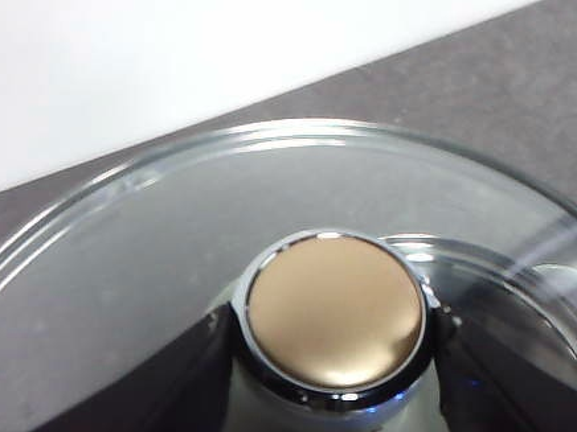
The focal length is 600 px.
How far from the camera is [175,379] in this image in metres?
0.098

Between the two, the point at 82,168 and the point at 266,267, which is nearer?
the point at 266,267

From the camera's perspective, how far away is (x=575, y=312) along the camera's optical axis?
0.190 metres

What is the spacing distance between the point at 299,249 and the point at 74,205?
4.70 inches

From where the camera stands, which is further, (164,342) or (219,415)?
(164,342)

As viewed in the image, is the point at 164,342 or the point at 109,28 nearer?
the point at 164,342

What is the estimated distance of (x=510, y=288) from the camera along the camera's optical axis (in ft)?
0.658

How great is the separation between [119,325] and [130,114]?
22.10 inches

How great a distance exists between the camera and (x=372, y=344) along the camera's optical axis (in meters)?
0.117

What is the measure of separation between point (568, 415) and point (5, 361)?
17.3 cm

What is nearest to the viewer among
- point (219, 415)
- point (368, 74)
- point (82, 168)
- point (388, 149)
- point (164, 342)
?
point (219, 415)

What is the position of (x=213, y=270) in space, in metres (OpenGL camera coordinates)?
(-0.027, -0.020, -0.222)

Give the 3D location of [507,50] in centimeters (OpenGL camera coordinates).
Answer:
(31.8, 24.1, -85.1)

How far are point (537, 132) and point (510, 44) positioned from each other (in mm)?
208

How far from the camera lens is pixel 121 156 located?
0.750 metres

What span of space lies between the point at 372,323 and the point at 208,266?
113 mm

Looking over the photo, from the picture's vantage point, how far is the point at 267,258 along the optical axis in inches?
5.19

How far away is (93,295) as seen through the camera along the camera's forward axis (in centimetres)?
21.4

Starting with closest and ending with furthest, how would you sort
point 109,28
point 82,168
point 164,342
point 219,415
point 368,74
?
point 219,415
point 164,342
point 109,28
point 82,168
point 368,74

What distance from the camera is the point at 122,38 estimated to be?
0.665m

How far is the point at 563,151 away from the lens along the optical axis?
0.697 m

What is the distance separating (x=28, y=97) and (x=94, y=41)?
91mm

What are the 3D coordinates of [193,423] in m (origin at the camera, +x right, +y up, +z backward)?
(-0.016, -0.035, -0.103)
